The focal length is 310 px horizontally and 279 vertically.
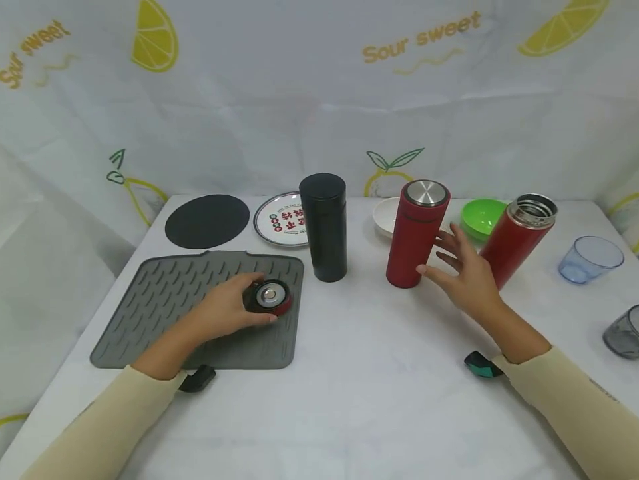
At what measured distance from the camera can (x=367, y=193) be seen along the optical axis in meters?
0.708

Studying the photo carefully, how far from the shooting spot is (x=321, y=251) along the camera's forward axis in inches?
20.34

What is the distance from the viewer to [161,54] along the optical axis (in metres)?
0.494

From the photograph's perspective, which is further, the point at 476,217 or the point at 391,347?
the point at 476,217

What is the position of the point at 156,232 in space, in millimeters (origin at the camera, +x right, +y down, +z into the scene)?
(-348, -19, 694)

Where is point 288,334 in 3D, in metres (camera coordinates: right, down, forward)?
(-0.050, 0.171, 0.514)

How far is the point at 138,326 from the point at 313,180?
40.7 cm

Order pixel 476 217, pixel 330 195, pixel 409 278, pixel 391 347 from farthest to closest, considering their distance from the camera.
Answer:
pixel 476 217
pixel 409 278
pixel 391 347
pixel 330 195

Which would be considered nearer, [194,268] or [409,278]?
[409,278]

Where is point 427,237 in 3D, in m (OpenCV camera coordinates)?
(0.163, -0.005, 0.459)

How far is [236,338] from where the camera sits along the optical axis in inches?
20.13

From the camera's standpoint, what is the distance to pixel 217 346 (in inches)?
19.78

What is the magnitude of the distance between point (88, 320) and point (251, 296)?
285 mm

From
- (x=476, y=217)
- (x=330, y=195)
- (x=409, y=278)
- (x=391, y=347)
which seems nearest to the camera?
(x=330, y=195)

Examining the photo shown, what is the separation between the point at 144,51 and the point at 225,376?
0.559 m

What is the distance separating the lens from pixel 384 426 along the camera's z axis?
1.362 feet

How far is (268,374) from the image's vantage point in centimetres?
47.4

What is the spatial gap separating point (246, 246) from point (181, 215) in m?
0.393

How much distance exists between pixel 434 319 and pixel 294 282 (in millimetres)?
256

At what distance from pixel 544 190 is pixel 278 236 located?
60.6cm

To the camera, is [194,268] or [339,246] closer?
[339,246]

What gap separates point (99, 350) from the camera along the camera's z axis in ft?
1.701

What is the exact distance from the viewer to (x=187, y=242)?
3.138 ft
